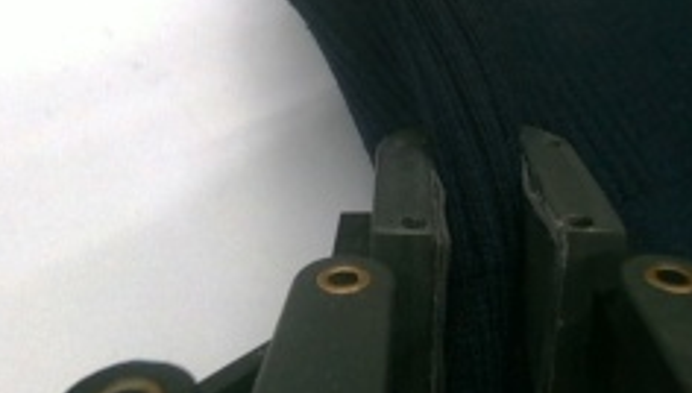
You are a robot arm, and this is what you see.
* **point x=620, y=309 camera range:** 6.8 cm.
* **range point x=667, y=42 to point x=60, y=353:** 14.1 cm.
* **distance from camera to point x=60, y=353:** 12.5 cm.
* **distant one of point x=491, y=291, point x=194, y=21:** Point x=194, y=21.
* **point x=435, y=19 depth value:** 9.8 cm.
* **depth excess of point x=667, y=42 over point x=429, y=112:** 3.9 cm.
* **3D dist point x=620, y=309 to point x=435, y=19:** 5.3 cm.
* **spatial distance point x=491, y=291 to point x=429, y=112:** 2.8 cm.
